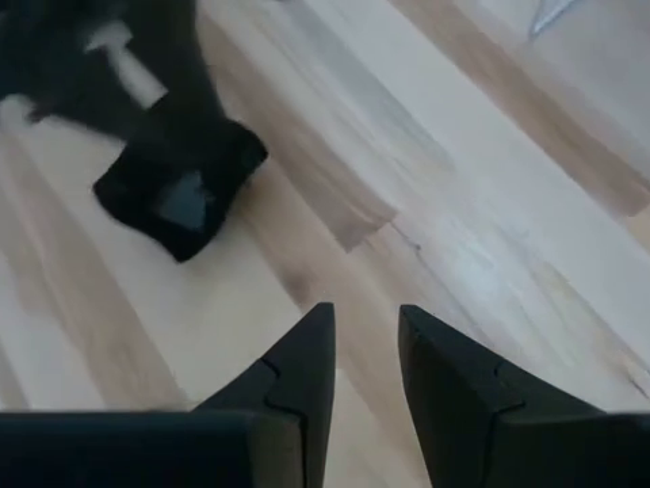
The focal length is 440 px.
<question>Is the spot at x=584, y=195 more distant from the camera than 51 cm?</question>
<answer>No.</answer>
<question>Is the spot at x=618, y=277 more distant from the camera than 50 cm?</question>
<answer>No.</answer>
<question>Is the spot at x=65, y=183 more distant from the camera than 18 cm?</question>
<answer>Yes.</answer>
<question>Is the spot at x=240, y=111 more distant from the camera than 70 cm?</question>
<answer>No.</answer>
